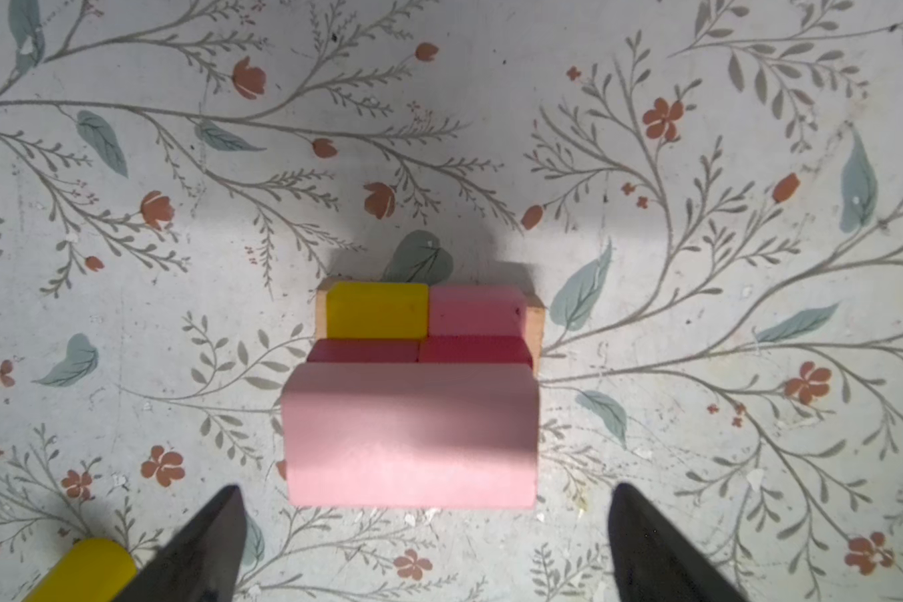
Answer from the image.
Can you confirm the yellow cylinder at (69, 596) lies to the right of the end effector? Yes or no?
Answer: No.
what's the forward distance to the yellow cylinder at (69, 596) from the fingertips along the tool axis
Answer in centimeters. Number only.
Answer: 3.3
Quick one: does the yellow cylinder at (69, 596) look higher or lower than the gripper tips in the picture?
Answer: Lower.
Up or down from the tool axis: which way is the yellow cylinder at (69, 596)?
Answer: down
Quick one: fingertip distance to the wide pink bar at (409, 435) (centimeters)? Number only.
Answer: 1.6
